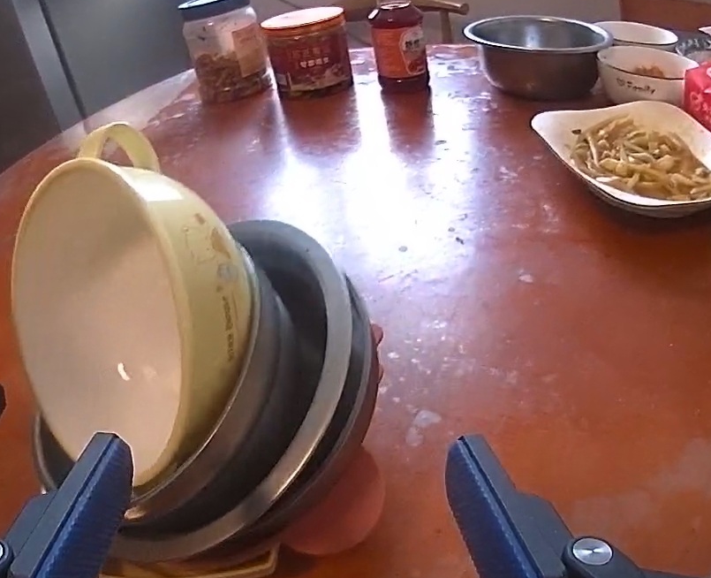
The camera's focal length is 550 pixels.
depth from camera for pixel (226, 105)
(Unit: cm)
It's 65.5 cm away.
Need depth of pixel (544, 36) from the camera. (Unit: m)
Roughly 0.576 m from the viewpoint.
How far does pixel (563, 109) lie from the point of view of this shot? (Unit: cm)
51.5 cm.
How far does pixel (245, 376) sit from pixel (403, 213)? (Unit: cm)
Just about 26.6 cm.
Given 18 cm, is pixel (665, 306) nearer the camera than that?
No.
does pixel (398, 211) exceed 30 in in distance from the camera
No.
